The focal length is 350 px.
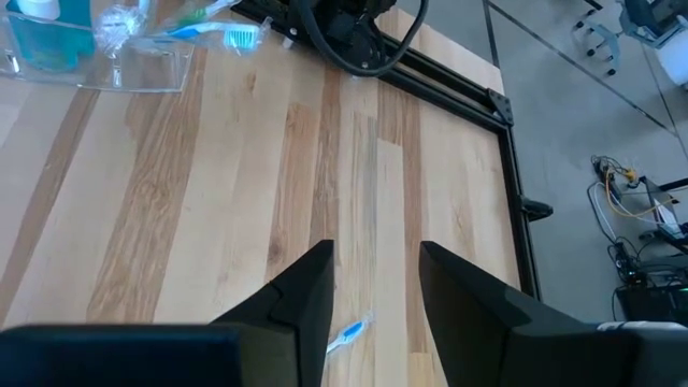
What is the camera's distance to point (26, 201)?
264 mm

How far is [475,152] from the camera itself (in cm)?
58.8

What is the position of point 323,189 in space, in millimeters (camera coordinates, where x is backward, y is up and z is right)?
(-406, 6, -24)

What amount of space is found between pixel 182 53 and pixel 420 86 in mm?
341

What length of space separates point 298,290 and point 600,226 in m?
3.085

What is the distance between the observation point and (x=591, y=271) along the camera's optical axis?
2256 mm

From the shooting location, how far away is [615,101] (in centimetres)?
355.2

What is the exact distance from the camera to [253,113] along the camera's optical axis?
39.2 cm

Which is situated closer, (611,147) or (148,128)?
(148,128)

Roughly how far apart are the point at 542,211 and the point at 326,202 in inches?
15.36

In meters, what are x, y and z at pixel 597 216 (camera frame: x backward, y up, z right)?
(-2.535, -0.157, 1.857)

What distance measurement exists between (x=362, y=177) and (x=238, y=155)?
0.156 metres

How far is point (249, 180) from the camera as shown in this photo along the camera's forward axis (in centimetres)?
36.4

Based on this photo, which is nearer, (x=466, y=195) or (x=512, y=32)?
(x=466, y=195)

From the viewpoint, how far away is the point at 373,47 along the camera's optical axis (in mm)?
487

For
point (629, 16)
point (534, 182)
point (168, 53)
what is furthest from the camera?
point (629, 16)

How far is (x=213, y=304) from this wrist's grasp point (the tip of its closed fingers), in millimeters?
247

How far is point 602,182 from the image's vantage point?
277.6 cm

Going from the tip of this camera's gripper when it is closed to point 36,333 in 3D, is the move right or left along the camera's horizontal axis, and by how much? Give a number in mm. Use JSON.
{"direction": "left", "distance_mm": 42}

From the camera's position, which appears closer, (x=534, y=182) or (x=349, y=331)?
(x=349, y=331)

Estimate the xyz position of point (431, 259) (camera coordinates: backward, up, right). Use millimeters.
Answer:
(-92, -17, 23)

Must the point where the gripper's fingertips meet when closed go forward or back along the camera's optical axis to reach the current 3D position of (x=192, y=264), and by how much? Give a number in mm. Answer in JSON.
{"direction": "forward", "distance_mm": 200}

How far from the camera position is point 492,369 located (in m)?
0.063

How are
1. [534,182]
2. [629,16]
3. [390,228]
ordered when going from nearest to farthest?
1. [390,228]
2. [534,182]
3. [629,16]

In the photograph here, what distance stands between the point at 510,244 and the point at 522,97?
2.470 metres

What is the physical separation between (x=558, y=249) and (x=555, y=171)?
0.621 meters

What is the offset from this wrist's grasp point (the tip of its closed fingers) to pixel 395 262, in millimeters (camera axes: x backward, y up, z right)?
(-315, -64, 52)
